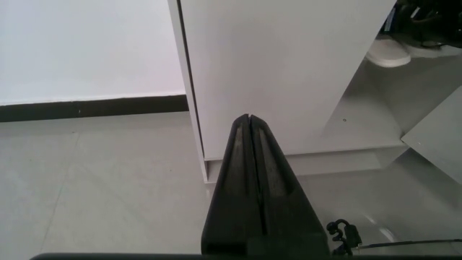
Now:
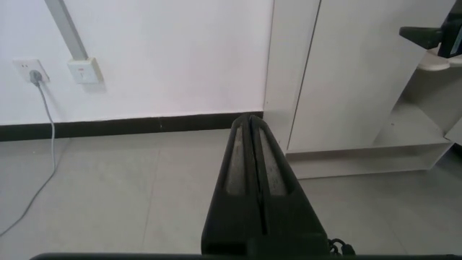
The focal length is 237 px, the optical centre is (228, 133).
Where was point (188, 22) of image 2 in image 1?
out of view
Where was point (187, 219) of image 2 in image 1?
[90, 229]
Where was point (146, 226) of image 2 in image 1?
[41, 236]
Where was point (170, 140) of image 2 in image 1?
[90, 128]
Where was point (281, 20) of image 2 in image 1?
out of view
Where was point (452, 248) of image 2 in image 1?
out of view
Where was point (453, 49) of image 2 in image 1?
moved
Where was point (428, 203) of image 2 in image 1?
[374, 211]
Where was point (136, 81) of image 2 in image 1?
[23, 60]
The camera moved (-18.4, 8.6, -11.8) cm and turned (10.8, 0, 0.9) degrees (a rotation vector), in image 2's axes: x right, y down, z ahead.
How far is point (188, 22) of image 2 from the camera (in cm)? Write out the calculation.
In image 1: out of view, so can't triangulate
Depth by eye ≈ 55.2 cm
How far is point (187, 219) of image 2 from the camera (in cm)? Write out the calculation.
In image 1: (90, 229)
Lens distortion: small
With the camera's turn undone = (90, 229) rotated by (-10.8, 0, -0.9) degrees = (78, 289)
Shift in x = 78 - 187 = -109 px
Pixels from centre = 78 - 228 = -150 px
Depth = (focal length * move right - pixels from centre * move ahead) / shift = (237 * (-18.4) - (-150) * (-11.8)) / (-109) = (-4360.8 - 1770) / (-109) = -6130.8 / (-109) = 56.2 cm
